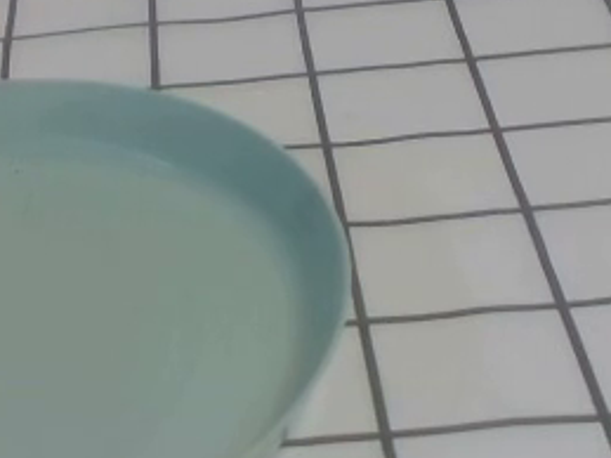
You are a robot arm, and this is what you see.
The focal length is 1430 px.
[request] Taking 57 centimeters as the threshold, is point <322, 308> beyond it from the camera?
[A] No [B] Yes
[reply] [A] No
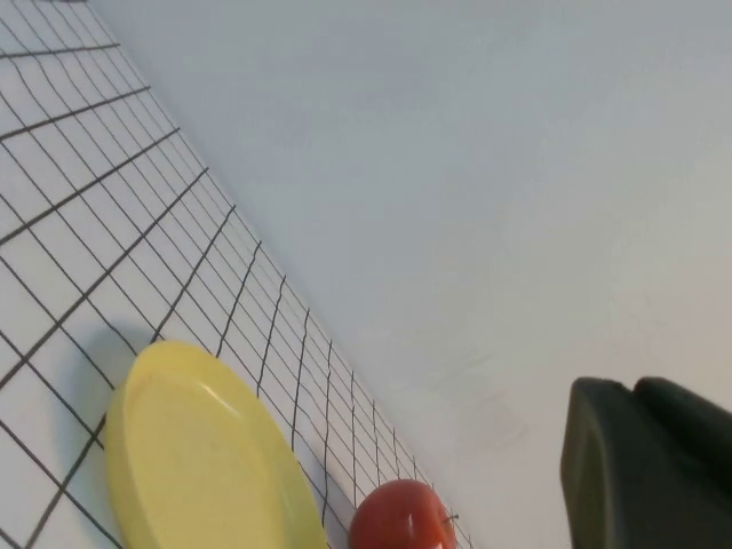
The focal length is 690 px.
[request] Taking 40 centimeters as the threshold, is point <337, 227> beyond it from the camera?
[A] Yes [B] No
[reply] [A] Yes
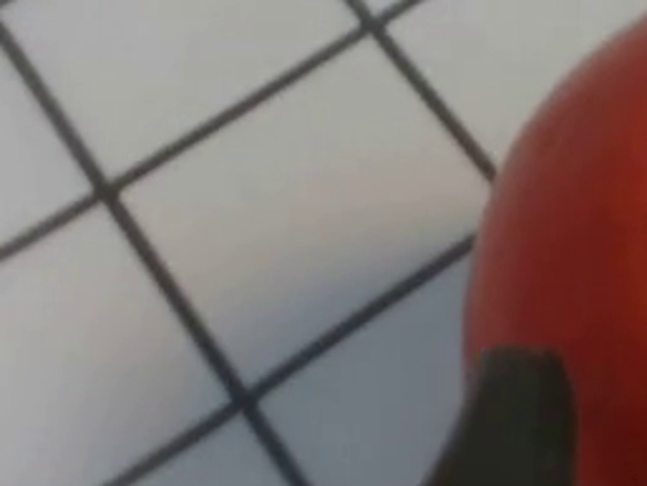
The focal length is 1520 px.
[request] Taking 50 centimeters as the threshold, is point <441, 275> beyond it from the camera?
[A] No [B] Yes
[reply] [A] No
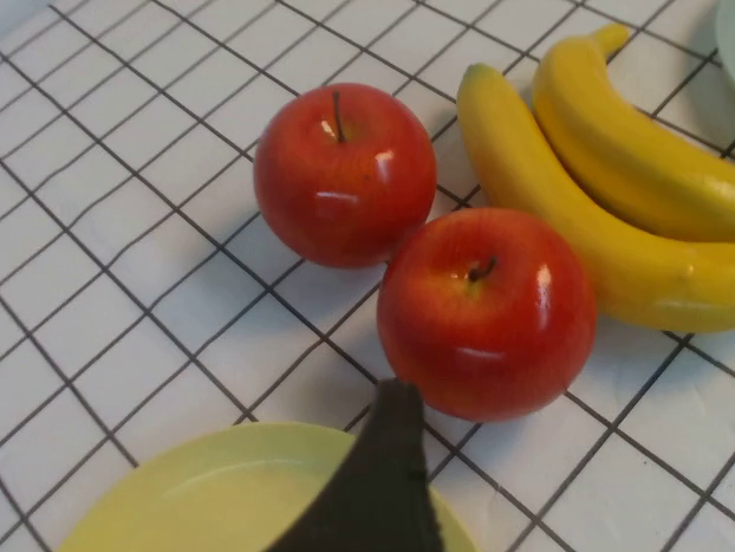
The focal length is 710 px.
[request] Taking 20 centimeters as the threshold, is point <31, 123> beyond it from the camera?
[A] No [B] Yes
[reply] [B] Yes
